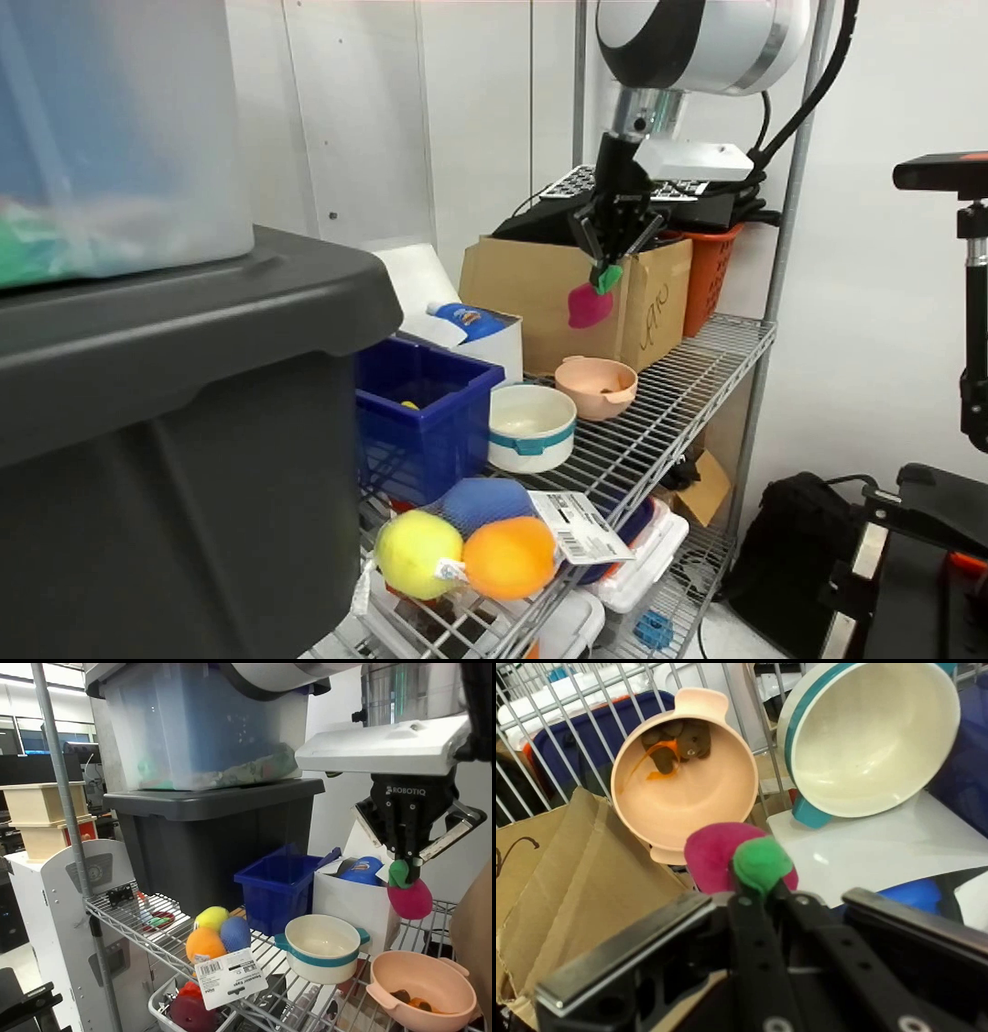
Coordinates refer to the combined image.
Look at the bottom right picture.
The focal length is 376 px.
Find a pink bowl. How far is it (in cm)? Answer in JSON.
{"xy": [695, 801], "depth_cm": 35.6}
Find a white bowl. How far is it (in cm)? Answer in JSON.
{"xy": [875, 735], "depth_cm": 33.4}
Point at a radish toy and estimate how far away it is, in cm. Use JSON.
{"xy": [722, 855], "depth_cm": 17.8}
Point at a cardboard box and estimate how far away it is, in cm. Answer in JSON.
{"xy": [581, 898], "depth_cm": 26.4}
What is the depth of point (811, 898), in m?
0.131
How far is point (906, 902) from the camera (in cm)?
26.4
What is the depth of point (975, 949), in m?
0.100
